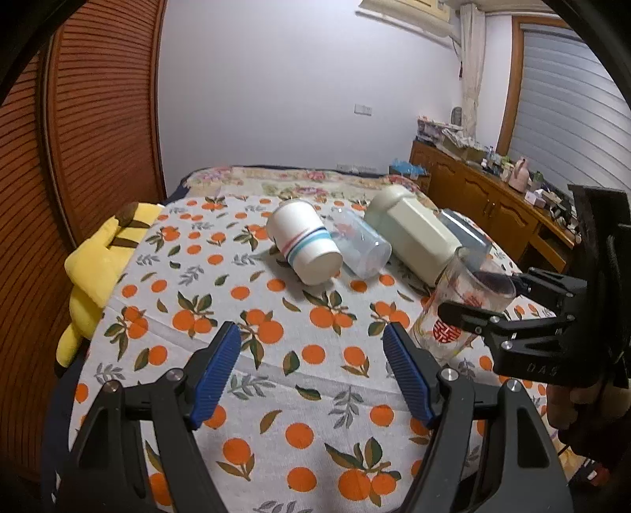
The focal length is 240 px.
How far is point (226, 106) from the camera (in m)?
1.624
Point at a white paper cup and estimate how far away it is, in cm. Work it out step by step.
Pixel: (296, 230)
Edge pixels: (279, 205), (331, 277)
Span in the image = sqrt((331 - 279)**2 + (277 - 205)**2) = 89 px
Real span ~ 10.3 cm
Depth = focal length * real span / span in the image = 240 * 10.3 / 89 = 27.8 cm
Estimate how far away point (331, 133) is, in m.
1.957
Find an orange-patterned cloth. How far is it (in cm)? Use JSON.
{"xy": [312, 426], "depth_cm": 15.2}
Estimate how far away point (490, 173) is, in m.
1.418
